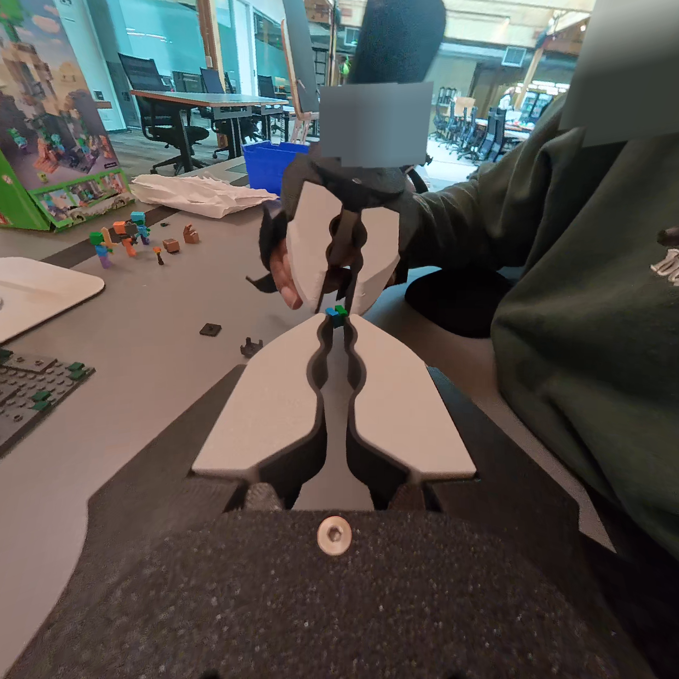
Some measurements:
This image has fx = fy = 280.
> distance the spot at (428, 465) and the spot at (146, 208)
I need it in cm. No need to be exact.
roughly 69 centimetres
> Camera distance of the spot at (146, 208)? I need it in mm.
roughly 558 millimetres
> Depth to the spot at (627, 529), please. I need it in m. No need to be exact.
roughly 0.19 metres
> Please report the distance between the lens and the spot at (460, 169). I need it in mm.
roughly 4540 millimetres
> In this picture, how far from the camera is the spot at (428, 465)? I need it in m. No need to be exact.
roughly 0.06 metres
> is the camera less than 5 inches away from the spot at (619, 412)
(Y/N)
N
